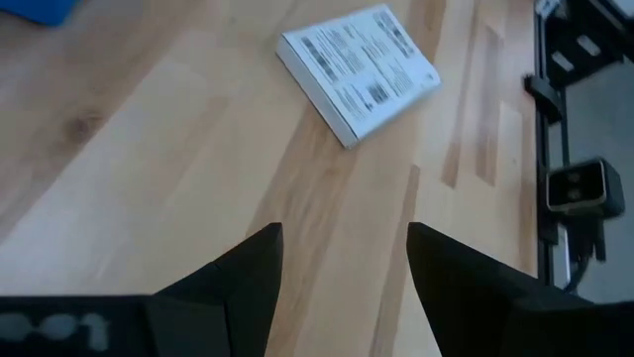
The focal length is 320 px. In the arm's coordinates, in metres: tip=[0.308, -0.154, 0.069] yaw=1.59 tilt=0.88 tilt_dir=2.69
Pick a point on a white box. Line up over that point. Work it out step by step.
White box: at (360, 67)
Spot straight below the gripper: (271, 267)
Error right in the picture ≈ 0.049 m
Error up in the picture ≈ 0.138 m
Picture right, in the arm's axes = (cos(yaw), sin(yaw)) = (cos(1.59), sin(1.59)) = (-0.019, 1.000)
Picture up, in the arm's axes = (-sin(yaw), cos(yaw)) = (-1.000, -0.019)
Move = error right · picture right + error up · picture up = 0.049 · (-0.019, 1.000) + 0.138 · (-1.000, -0.019) = (-0.139, 0.046) m
New position = tip + move = (0.308, -0.154) + (-0.139, 0.046) = (0.169, -0.108) m
Distance to move = √((-0.139)² + 0.046²) = 0.146 m
Lined up before the move (within 0.02 m)? 0.146 ≥ 0.02, so no
